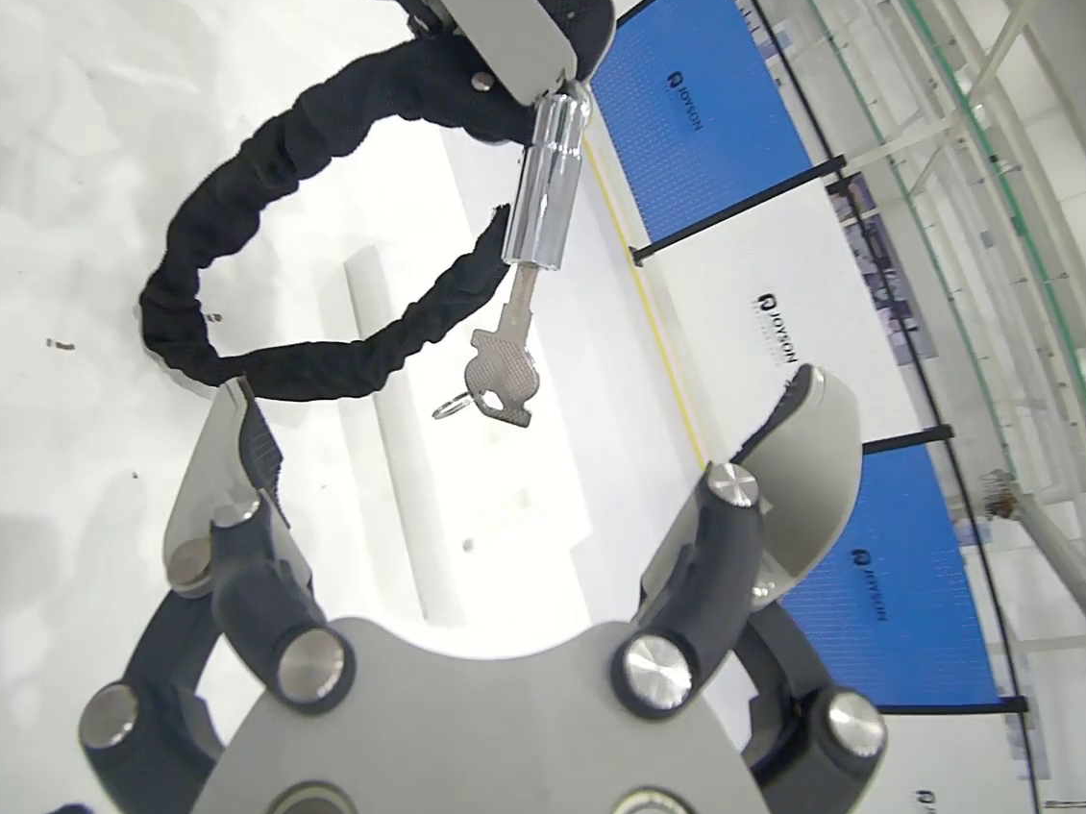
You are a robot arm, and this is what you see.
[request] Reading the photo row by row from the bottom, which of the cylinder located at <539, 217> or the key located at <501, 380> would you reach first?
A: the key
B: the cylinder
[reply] A
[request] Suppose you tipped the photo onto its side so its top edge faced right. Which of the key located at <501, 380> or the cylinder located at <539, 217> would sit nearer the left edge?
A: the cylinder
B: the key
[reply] B
